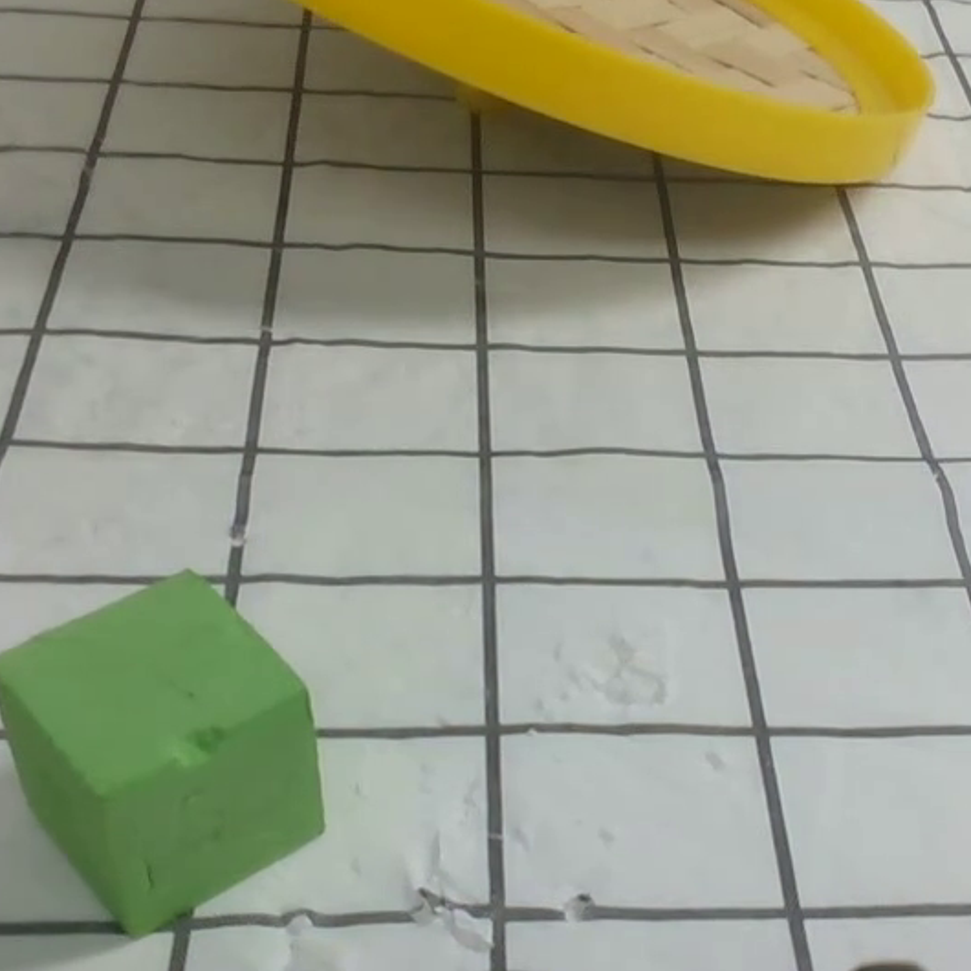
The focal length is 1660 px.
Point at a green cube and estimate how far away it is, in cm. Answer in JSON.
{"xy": [151, 700], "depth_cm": 23.9}
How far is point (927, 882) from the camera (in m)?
0.270
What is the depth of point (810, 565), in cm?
32.5
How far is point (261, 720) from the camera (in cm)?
24.0
